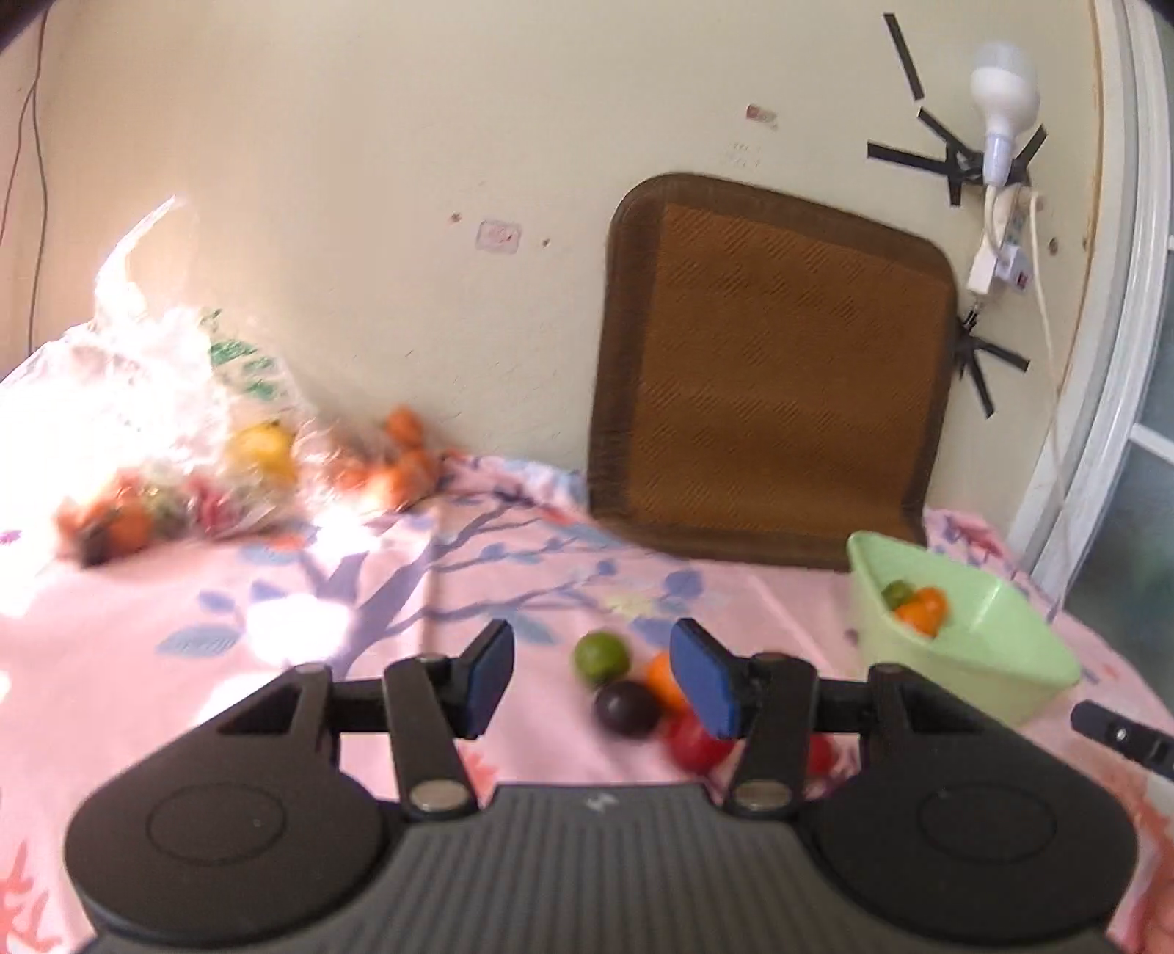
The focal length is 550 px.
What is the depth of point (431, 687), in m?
0.088
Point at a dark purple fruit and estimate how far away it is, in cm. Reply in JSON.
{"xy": [625, 707], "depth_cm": 22.0}
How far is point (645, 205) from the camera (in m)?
0.395
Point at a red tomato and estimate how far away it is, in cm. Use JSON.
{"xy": [695, 750], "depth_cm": 20.7}
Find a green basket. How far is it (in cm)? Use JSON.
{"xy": [1009, 671], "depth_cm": 23.8}
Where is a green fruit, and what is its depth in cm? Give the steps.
Location: (601, 654)
Opposite edges: (575, 667), (625, 647)
Apparent size = √((625 - 575)² + (667 - 647)²) = 54 px
Actual size ≈ 2.6 cm
Depth = focal length × actual size / apparent size = 550 × 2.6 / 54 = 26.5 cm
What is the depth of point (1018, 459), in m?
0.587
